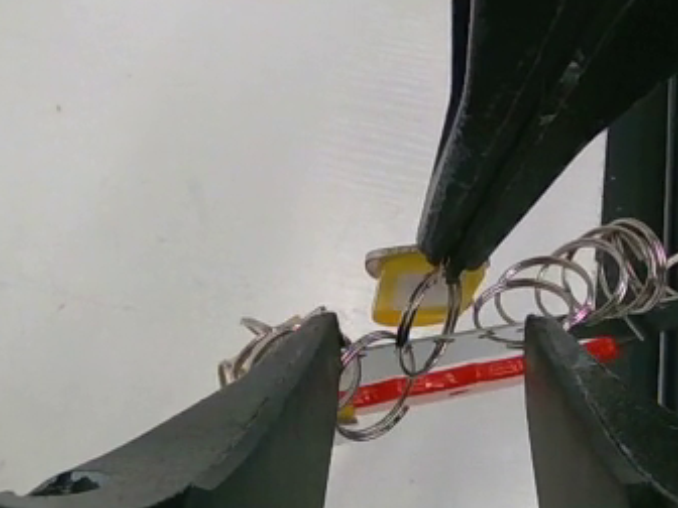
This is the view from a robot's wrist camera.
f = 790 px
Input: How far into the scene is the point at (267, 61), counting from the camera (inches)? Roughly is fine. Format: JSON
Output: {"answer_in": 16}
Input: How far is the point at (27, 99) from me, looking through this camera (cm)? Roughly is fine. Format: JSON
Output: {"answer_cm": 39}
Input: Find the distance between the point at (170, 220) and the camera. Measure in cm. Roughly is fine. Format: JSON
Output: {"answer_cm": 36}
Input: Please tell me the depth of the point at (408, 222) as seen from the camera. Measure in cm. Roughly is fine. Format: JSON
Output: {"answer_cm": 36}
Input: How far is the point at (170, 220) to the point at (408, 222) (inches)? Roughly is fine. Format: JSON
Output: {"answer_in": 4}
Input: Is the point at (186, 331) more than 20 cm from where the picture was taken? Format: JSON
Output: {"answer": true}
